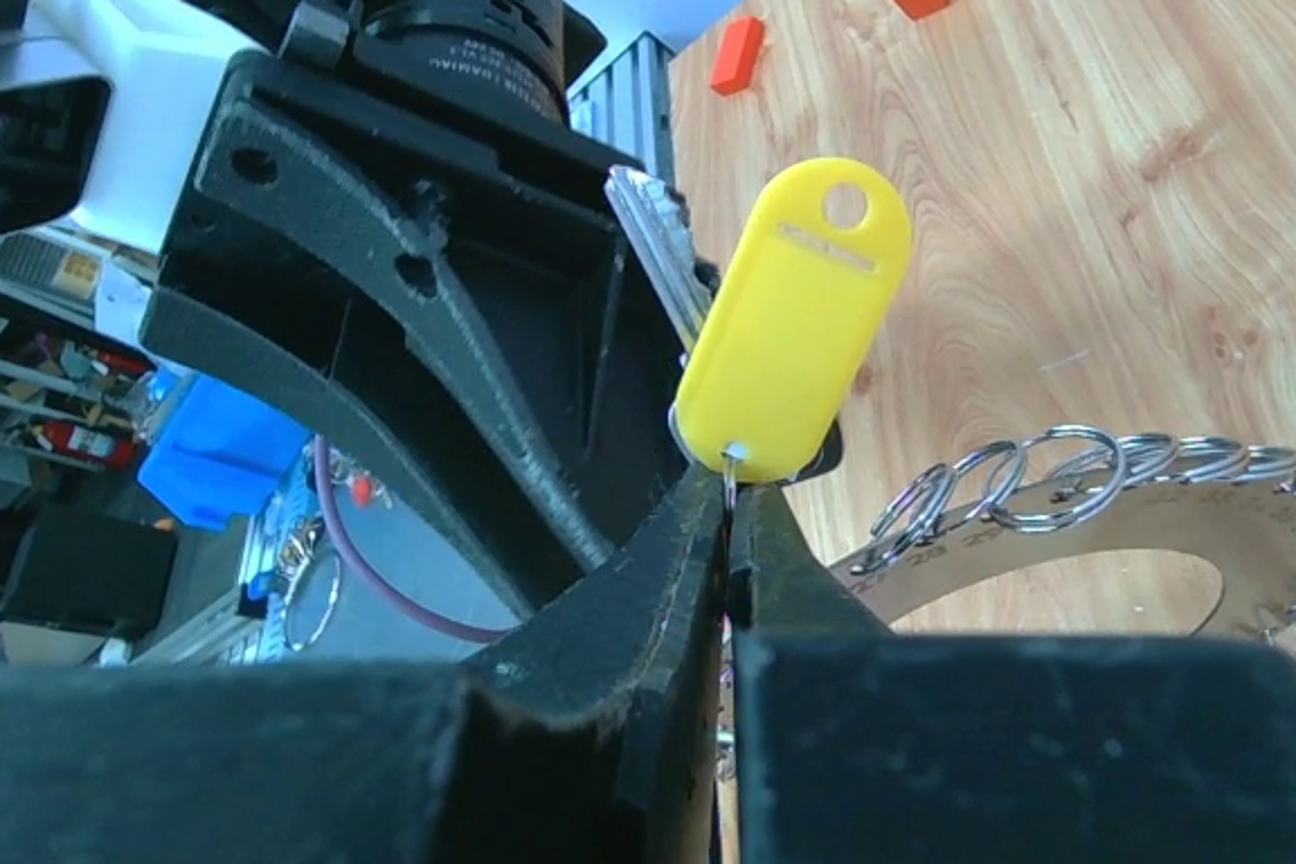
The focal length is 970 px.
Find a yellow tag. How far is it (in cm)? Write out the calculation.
Pixel: (811, 280)
Endpoints: (732, 453), (862, 164)
Size in pixels = √((862 - 732)² + (453 - 164)²) = 317 px
True size ≈ 4.5 cm
Depth = focal length · true size / size in pixels = 970 · 4.5 / 317 = 13.8 cm
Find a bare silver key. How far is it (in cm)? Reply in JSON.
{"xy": [651, 217], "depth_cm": 19.9}
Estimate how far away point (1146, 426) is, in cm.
36.3
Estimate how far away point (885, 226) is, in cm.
12.7
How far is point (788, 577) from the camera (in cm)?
9.9
